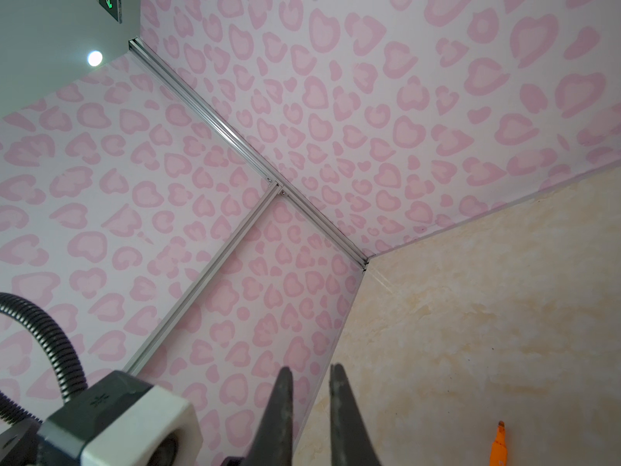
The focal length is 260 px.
Q: The surface at column 358, row 170 closer than 1000 mm to the lens?
A: yes
Q: Work out which of the surface at column 217, row 287 and the surface at column 380, row 47 is closer to the camera.
A: surface at column 380, row 47
Q: Roughly how far is the surface at column 547, row 335 from the surface at column 358, row 170 in the actual scene in millimeters? Number only.
A: 501
